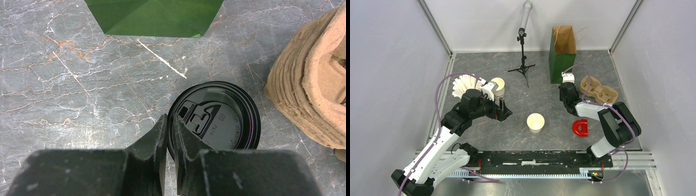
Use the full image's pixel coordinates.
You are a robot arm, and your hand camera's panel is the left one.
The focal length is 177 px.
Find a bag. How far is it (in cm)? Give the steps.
Position in the image: (155, 16)
Edge pixels: (95, 18), (213, 18)
Size in pixels = 213 − 95 = 118 px
True size ≈ 10.9 cm
Distance = focal length × true size / size in pixels = 177 × 10.9 / 118 = 16.3 cm
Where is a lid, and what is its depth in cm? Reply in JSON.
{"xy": [220, 118], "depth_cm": 17.5}
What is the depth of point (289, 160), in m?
0.033
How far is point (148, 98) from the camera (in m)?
0.188
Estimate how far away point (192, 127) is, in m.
0.171
